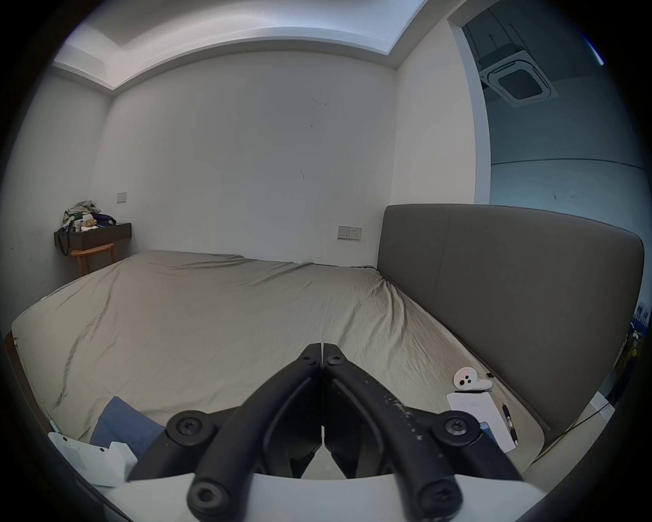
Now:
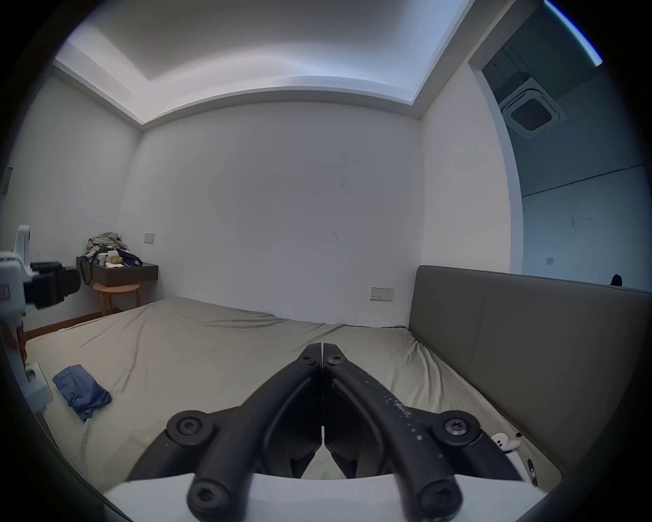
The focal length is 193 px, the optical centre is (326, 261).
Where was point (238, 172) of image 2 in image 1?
[207, 120]
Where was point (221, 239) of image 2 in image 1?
[190, 186]
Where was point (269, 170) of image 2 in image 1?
[238, 115]
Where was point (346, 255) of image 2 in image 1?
[313, 194]
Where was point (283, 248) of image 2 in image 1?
[250, 189]
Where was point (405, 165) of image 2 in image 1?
[377, 110]
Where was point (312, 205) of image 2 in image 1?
[279, 146]
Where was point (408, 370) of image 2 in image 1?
[371, 301]
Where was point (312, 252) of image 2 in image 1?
[279, 192]
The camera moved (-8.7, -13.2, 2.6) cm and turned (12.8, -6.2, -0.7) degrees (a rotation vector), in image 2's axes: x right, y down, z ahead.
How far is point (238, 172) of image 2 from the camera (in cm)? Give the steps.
Same point in image 1: (207, 120)
Lens distortion: too large to triangulate
Depth by eye ≈ 136.6 cm
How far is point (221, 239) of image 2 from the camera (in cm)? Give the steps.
Same point in image 1: (190, 186)
Lens distortion: too large to triangulate
Depth by eye ≈ 137.9 cm
